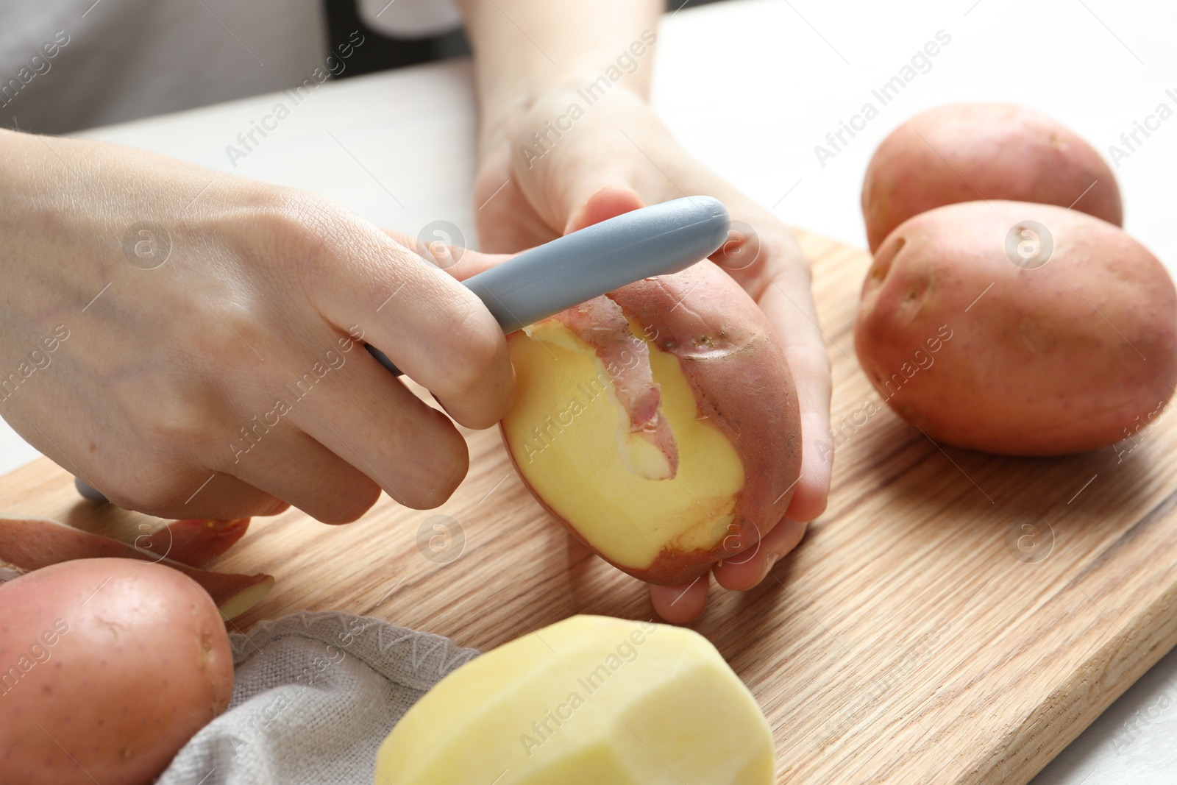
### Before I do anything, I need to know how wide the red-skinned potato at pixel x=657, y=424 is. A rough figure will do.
7cm

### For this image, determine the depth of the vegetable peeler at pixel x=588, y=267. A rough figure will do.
33cm

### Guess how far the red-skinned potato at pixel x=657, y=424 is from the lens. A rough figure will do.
35cm

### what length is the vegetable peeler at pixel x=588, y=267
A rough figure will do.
16cm

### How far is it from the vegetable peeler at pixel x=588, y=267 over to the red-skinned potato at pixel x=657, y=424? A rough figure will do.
5cm

